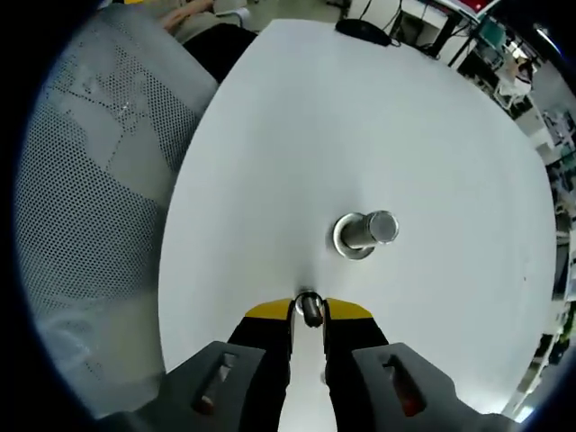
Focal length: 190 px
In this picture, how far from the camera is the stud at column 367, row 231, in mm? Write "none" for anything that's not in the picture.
96
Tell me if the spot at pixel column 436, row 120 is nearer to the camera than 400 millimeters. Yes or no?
Yes.
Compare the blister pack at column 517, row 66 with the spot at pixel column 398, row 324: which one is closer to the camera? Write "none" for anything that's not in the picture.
none
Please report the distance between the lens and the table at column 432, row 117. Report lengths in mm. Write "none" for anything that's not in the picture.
195
